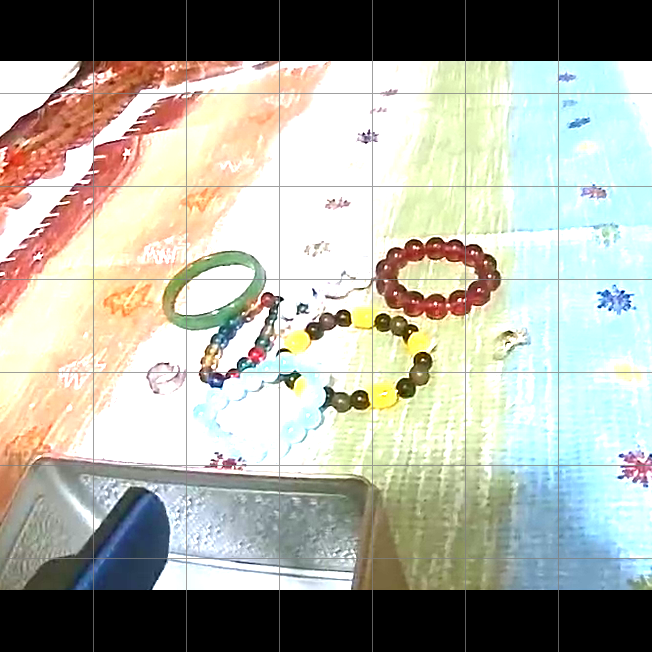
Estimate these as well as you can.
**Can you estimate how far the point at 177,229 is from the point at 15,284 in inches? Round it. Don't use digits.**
seven inches

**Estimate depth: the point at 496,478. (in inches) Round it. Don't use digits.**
ten inches

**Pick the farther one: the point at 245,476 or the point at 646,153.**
the point at 646,153

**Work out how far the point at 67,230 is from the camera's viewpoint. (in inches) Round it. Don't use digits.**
twenty-two inches

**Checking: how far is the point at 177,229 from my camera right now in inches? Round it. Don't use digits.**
nineteen inches

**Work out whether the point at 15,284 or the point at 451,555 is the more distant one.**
the point at 15,284

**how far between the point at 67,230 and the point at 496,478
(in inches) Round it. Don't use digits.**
nineteen inches

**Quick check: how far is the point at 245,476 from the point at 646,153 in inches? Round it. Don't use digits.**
sixteen inches

